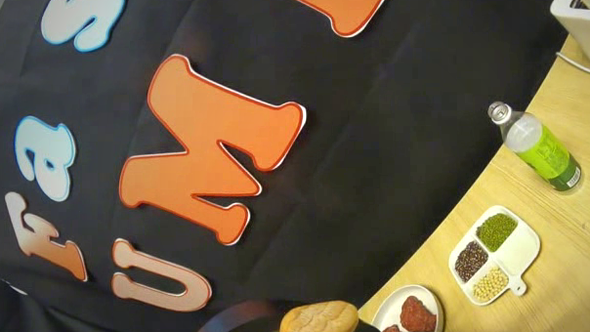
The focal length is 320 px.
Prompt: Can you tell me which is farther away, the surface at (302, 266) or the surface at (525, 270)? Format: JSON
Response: {"result": "surface at (302, 266)"}

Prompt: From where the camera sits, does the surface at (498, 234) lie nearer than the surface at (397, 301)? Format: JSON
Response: {"result": true}

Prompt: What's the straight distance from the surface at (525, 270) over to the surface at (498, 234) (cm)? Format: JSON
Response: {"result_cm": 9.6}

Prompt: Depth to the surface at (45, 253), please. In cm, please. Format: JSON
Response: {"result_cm": 73.4}

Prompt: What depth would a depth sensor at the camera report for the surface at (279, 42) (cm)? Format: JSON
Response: {"result_cm": 52.6}

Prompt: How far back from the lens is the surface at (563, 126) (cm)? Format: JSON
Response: {"result_cm": 40.8}

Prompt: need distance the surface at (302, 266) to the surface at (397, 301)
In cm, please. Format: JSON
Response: {"result_cm": 24.8}

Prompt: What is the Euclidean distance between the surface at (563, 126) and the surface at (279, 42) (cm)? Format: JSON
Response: {"result_cm": 54.7}

